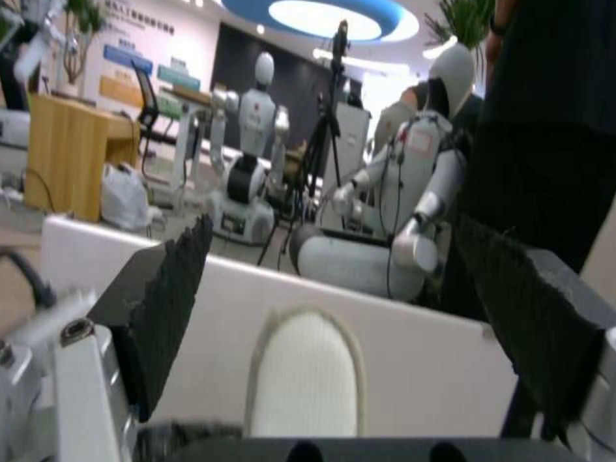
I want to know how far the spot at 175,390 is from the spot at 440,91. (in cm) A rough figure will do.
around 121 cm
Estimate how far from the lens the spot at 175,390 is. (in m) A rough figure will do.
around 0.59 m
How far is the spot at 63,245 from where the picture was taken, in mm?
around 507 mm
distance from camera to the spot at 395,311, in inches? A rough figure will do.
around 26 in
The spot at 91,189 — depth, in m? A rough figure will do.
around 1.91 m
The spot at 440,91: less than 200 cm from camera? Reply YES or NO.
YES
